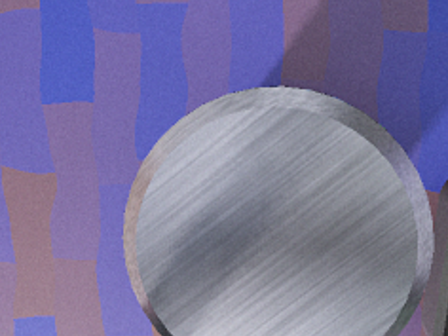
Q: Which is the far one, the can near (x=278, y=238) or the spot at (x=249, y=44)? Tell me briefly.
A: The spot at (x=249, y=44) is further.
Q: I want to know how far the spot at (x=418, y=30) is from the camera. (Unit: cm) Tell me briefly.
A: Roughly 21.6 cm from the viewpoint.
Q: Could you check if the spot at (x=405, y=130) is closer to the camera than 30 cm?
A: Yes
